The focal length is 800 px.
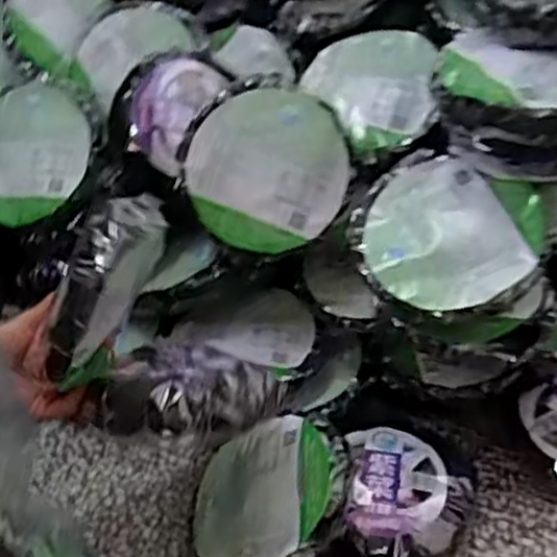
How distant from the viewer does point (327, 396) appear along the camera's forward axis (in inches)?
31.58

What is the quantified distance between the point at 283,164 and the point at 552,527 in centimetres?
42.1

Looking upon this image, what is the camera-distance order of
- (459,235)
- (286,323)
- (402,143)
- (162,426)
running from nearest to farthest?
(162,426) → (459,235) → (402,143) → (286,323)

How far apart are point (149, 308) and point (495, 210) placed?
1.164ft

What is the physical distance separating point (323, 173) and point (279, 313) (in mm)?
178

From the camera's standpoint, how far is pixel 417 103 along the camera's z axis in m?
0.776

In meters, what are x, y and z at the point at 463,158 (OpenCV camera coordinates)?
(0.164, -0.107, 0.717)

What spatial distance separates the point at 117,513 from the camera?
79.1 cm

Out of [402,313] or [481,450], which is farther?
[481,450]

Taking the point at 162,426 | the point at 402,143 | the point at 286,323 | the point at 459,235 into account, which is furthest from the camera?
the point at 286,323

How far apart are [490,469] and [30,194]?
54.2cm

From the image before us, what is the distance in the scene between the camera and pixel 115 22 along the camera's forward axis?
902mm

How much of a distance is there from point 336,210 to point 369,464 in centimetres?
24.1

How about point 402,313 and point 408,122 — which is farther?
point 408,122

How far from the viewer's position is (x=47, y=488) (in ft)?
2.661

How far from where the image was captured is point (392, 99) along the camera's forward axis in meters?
0.784

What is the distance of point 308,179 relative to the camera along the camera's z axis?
0.745 metres

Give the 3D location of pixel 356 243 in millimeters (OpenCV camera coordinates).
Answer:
(70, -31, 726)

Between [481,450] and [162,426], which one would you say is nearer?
[162,426]

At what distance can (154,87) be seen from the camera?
796 mm

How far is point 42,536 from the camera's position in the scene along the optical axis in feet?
2.028

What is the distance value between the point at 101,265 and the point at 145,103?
26.0 cm

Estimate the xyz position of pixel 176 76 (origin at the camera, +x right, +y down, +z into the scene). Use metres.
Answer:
(-0.099, -0.197, 0.783)
